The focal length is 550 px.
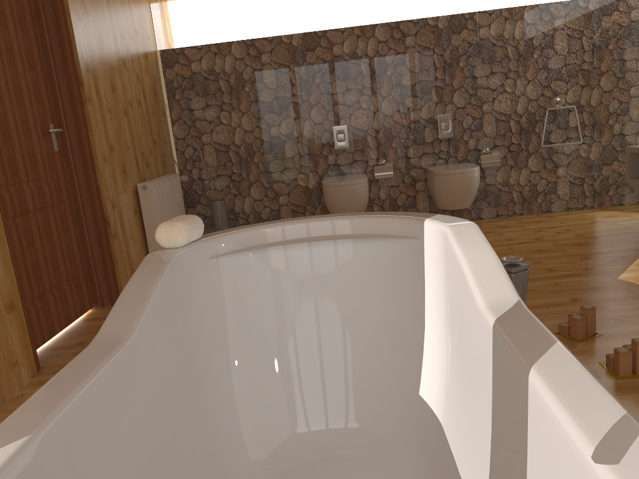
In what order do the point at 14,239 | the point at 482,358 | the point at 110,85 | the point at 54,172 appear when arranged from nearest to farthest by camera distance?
the point at 482,358
the point at 14,239
the point at 54,172
the point at 110,85

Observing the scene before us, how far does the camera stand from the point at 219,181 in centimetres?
483

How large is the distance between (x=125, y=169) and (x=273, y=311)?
2.44 m

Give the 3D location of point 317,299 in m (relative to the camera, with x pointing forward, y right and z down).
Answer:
(1.71, -0.01, 0.19)

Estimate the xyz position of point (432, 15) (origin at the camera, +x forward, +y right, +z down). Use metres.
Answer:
(4.47, 0.91, -1.81)

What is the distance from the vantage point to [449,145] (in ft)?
15.4

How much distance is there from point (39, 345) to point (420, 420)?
7.01ft

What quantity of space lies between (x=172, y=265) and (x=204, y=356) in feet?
0.93

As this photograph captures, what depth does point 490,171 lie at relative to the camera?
458 cm

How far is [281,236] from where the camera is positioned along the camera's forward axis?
1695 mm

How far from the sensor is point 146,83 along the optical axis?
4.31 meters

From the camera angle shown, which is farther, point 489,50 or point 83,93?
point 489,50

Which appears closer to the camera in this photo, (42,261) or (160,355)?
(160,355)

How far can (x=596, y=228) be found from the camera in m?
4.06

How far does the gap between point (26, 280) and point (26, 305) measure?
0.42ft

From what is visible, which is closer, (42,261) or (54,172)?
(42,261)

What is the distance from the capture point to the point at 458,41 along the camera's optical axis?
4.51 meters

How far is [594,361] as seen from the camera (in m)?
2.07

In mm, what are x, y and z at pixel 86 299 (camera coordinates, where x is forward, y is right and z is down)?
(3337, -1406, 359)

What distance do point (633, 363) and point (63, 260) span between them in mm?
2830

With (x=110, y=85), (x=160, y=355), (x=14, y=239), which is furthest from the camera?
(x=110, y=85)

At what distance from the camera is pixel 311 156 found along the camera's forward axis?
475cm

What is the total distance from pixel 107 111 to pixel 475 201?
3.01m
